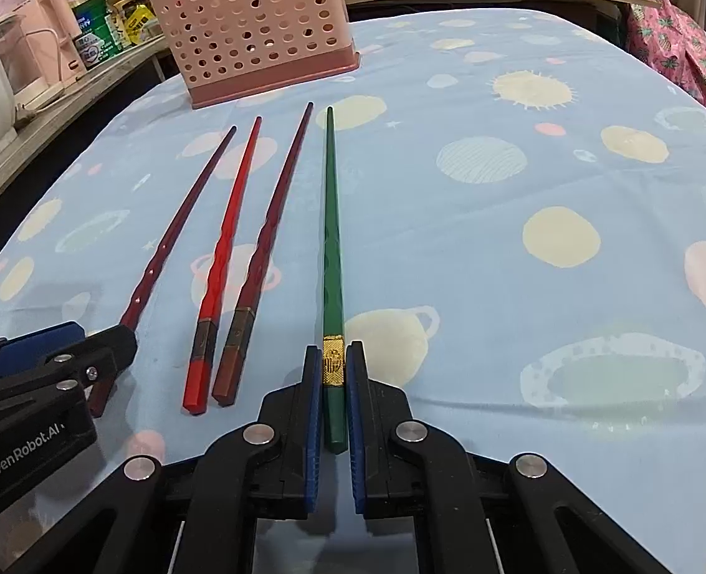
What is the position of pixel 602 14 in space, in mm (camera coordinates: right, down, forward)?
(602, -626, 593)

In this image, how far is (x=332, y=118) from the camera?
0.255 m

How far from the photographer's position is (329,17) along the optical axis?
28.8 cm

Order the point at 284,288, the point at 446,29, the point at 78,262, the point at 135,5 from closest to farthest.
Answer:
the point at 284,288
the point at 78,262
the point at 446,29
the point at 135,5

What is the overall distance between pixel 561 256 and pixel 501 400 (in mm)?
67

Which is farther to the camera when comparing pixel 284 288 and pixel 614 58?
pixel 614 58

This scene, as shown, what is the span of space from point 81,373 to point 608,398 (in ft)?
0.577

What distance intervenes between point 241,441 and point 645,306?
0.463 feet

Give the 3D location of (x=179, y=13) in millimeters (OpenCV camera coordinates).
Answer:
(-165, -262, 275)

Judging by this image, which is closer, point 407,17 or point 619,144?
point 619,144

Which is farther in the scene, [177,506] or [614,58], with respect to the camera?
[614,58]

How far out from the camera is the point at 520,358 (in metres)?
0.118

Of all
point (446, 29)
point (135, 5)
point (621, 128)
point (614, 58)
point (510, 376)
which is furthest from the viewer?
point (135, 5)

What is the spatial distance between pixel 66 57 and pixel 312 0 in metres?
0.669

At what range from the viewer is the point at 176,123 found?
33.9 cm

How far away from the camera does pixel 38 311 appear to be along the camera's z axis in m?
0.190

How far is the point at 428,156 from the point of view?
0.663 feet

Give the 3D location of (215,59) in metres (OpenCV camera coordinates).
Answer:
(-0.135, -0.224, 0.316)

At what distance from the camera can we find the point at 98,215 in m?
0.251

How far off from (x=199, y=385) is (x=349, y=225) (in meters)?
0.096

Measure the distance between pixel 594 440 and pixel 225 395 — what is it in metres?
0.121

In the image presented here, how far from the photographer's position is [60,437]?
0.241 ft

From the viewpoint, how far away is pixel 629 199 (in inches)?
5.87
